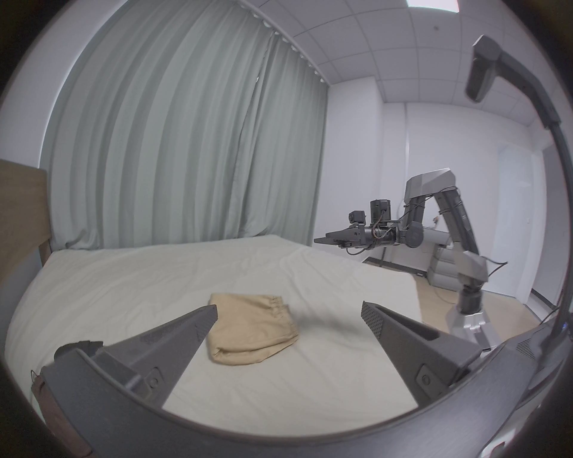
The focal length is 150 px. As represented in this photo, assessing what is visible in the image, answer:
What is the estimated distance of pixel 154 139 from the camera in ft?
2.40

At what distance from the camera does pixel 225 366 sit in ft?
0.87

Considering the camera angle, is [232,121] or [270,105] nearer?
[232,121]

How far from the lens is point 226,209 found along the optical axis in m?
1.32

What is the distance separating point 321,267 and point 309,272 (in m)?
0.14

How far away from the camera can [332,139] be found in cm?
206.1

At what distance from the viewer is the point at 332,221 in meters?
2.19

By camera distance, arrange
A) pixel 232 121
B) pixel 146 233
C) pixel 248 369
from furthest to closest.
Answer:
pixel 232 121 > pixel 146 233 > pixel 248 369

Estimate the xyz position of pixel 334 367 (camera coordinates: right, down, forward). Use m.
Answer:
(0.120, 0.347, 0.298)

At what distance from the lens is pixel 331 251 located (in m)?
2.17

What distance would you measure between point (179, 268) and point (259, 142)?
127.7 cm

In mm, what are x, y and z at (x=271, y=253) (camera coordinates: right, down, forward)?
(-110, 177, 1135)

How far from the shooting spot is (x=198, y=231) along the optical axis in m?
1.16

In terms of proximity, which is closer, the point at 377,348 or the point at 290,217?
the point at 377,348

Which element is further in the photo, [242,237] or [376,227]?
[242,237]

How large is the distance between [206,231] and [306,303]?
1049mm

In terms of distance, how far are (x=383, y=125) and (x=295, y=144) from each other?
1.79 metres

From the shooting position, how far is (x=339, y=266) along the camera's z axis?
1.02 m

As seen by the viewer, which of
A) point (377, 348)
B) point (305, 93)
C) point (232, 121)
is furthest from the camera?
point (305, 93)

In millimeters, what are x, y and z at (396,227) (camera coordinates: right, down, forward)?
(287, -7, 351)

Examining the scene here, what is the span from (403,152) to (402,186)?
1.933ft

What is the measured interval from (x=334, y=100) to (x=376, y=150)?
3.566ft

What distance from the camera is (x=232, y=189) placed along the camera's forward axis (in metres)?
1.29
